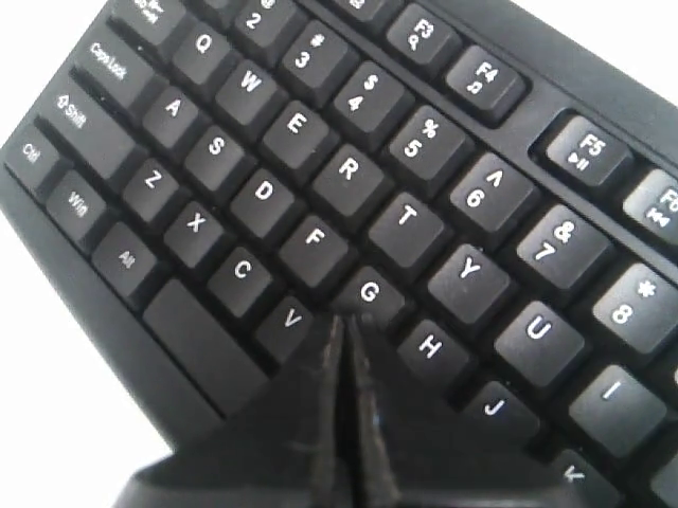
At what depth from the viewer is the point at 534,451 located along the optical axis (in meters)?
0.111

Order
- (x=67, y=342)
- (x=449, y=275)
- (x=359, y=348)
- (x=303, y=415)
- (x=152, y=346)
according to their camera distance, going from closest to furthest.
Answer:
(x=303, y=415) < (x=359, y=348) < (x=449, y=275) < (x=152, y=346) < (x=67, y=342)

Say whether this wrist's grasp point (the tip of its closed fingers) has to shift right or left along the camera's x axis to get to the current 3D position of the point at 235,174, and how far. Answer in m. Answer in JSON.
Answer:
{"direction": "left", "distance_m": 0.029}

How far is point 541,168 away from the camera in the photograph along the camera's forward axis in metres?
0.119

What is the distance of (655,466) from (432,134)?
0.083 m

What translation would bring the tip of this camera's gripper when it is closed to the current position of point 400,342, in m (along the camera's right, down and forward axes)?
(0.013, -0.008, 0.002)

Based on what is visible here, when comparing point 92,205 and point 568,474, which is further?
point 92,205

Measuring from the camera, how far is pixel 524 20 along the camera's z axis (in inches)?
4.91

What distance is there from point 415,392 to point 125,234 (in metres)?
0.102

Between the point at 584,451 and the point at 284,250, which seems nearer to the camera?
the point at 584,451

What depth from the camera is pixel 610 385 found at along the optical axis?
0.353ft

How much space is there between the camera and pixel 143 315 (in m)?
0.145

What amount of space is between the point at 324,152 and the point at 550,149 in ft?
0.174

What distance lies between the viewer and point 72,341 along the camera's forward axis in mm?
169

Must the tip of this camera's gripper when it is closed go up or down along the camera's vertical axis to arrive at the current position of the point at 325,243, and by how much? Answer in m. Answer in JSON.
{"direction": "up", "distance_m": 0.031}

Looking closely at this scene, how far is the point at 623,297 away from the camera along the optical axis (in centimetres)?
10.9

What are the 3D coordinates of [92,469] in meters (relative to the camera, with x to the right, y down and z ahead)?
(-0.075, 0.073, 0.162)

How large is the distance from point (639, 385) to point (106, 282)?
13.8 centimetres

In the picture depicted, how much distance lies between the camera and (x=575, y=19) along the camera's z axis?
0.139 metres

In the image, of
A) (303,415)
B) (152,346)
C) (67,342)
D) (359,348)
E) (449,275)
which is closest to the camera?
(303,415)

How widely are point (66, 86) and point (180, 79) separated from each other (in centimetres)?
3.9

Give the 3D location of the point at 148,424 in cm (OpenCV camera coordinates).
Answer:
(-5.7, 5.8, 15.8)

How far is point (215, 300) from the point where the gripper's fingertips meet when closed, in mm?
42

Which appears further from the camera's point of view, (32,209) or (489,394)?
(32,209)

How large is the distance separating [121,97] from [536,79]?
114mm

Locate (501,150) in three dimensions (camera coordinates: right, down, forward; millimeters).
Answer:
(38, -19, 123)

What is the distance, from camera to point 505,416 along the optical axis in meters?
0.113
